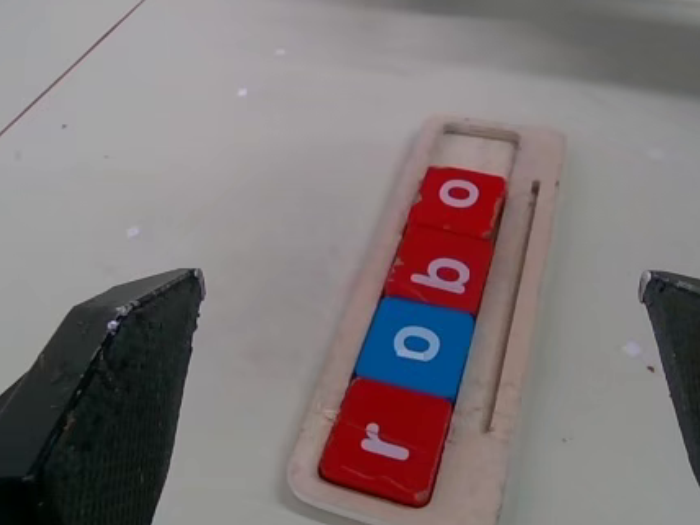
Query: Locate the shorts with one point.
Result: not in view
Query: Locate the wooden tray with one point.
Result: [509, 390]
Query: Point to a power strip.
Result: power strip not found
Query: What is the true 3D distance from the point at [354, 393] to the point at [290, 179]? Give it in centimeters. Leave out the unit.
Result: 9.8
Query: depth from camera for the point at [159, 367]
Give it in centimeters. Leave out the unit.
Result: 8.4
